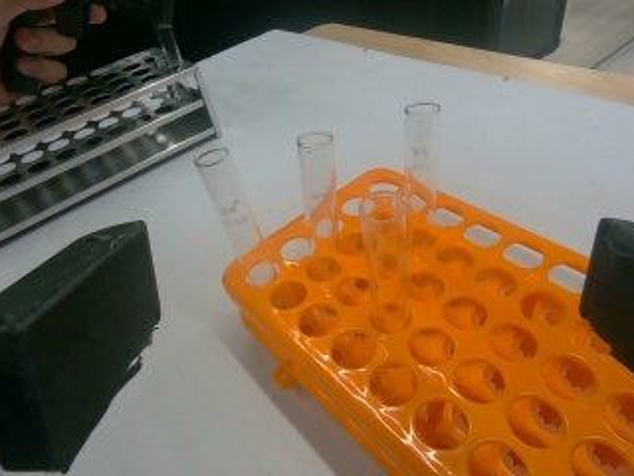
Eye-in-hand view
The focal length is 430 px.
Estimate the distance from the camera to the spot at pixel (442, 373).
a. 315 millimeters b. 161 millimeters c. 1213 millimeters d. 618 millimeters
b
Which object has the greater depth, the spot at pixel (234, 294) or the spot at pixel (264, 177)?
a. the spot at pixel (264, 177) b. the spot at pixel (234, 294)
a
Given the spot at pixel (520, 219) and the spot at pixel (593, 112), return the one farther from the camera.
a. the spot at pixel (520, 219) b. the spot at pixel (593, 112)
b
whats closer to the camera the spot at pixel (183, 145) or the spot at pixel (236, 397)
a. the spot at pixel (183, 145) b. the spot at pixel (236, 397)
b
